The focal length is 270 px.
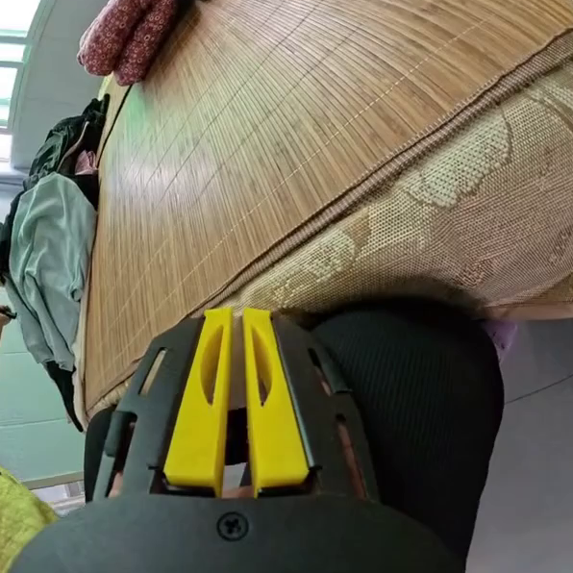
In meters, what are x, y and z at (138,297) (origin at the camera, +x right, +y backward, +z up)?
(-0.228, -0.376, -0.012)

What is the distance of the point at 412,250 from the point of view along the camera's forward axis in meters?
0.14

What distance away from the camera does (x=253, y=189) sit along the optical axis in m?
0.22

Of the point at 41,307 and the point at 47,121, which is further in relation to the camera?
the point at 47,121

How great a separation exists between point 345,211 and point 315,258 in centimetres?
3.5

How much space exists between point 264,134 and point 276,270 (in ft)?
0.41

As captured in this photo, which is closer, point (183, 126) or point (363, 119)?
point (363, 119)

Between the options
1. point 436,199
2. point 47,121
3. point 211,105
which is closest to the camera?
point 436,199

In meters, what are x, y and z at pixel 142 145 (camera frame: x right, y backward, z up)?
(-0.275, -0.457, 0.296)

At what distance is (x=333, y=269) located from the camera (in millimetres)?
169

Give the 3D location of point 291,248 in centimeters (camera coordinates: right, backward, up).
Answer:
(0.4, -18.6, 2.6)

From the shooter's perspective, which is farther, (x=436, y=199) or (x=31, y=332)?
(x=31, y=332)

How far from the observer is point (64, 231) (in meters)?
0.68

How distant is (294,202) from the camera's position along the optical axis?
190 millimetres

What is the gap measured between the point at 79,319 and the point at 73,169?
0.62 m

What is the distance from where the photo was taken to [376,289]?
16.6 centimetres

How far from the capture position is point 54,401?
1.59m

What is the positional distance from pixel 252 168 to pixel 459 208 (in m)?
0.16

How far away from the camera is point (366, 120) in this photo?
0.513ft

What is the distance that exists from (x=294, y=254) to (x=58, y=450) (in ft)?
8.74

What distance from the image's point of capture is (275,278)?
0.643 feet

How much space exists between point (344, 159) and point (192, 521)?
0.622ft

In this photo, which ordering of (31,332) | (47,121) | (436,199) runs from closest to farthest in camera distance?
1. (436,199)
2. (31,332)
3. (47,121)
